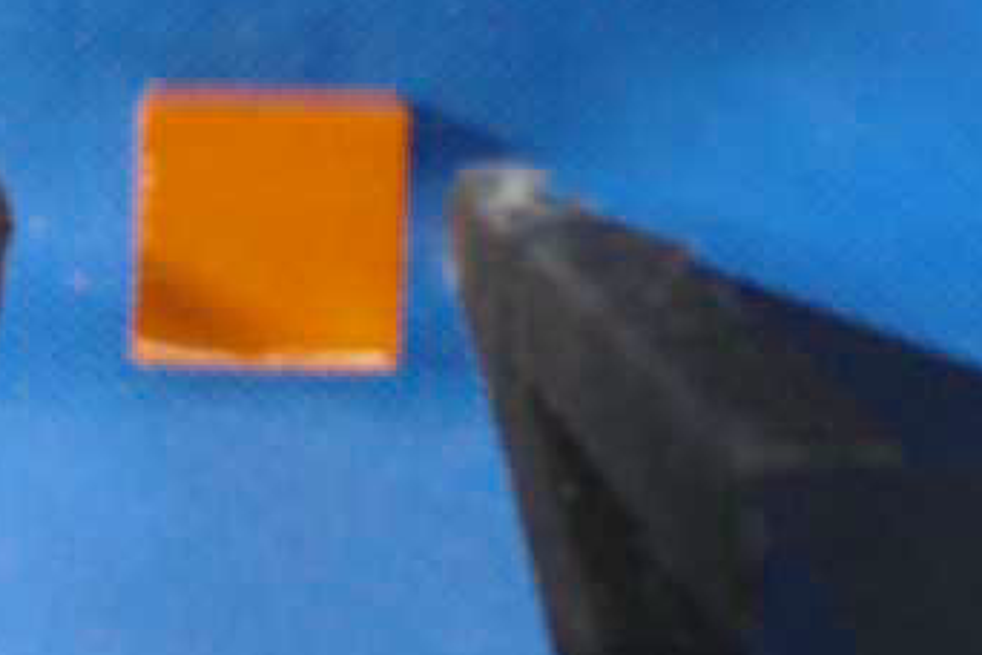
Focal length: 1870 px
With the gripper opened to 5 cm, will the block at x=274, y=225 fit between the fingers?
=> yes
